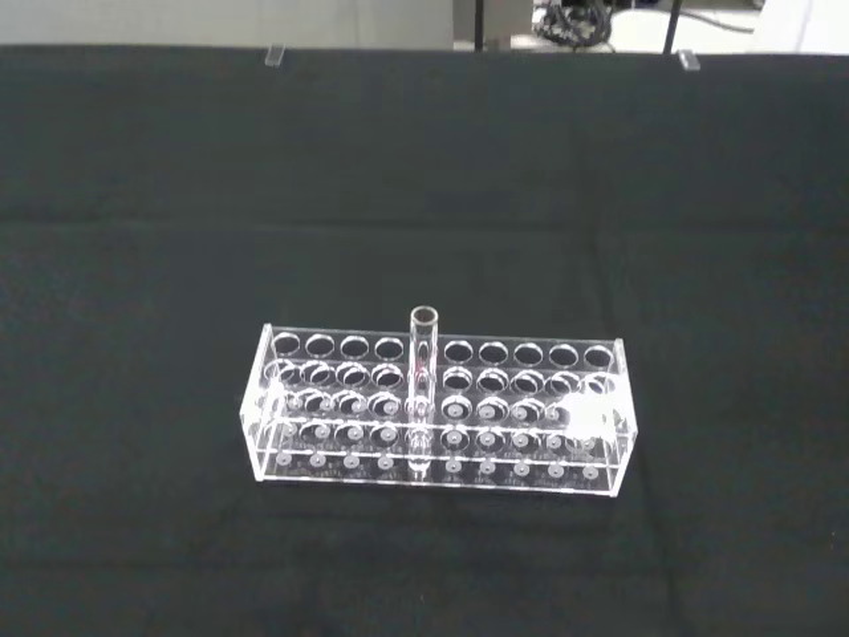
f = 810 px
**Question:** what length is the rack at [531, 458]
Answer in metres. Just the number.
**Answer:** 0.250

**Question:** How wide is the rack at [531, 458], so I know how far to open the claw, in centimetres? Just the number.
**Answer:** 10.6

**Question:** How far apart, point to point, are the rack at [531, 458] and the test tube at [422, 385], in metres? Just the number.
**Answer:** 0.095

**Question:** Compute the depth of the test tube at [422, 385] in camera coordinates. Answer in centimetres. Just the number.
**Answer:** 51.0

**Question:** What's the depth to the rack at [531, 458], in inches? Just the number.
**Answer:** 21.4

